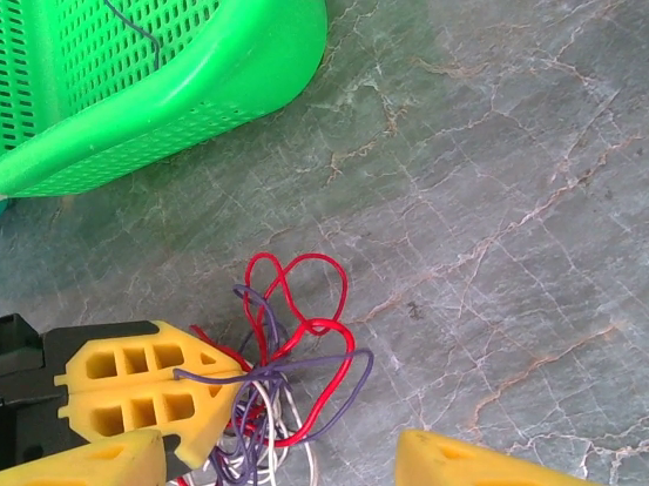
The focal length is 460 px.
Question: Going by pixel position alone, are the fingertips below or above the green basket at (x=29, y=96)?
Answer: Below.

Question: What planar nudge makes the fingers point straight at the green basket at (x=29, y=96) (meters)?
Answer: 0.162 left, then 0.049 up

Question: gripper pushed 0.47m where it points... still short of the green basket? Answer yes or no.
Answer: No.

